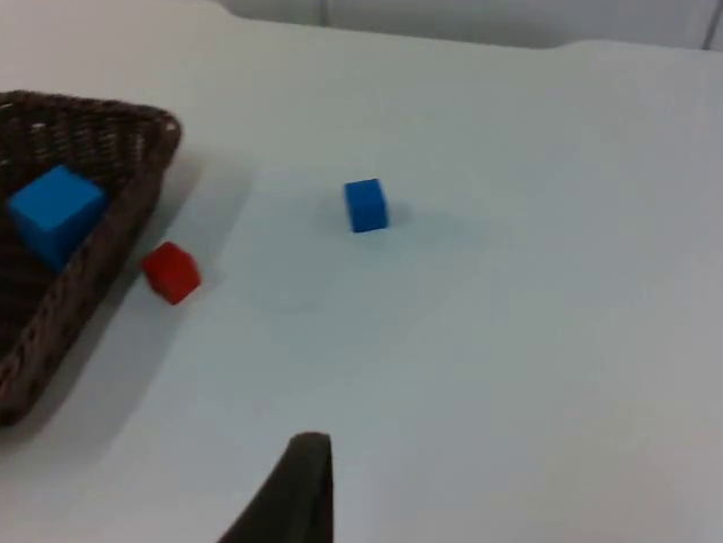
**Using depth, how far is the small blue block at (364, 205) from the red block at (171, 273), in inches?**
6.0

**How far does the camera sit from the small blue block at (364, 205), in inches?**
21.0

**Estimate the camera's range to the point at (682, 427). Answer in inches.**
16.6

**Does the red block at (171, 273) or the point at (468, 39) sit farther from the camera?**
point at (468, 39)

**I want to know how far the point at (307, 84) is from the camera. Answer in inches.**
27.4

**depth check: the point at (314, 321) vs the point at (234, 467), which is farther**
point at (314, 321)

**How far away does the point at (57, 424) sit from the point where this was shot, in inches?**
17.7

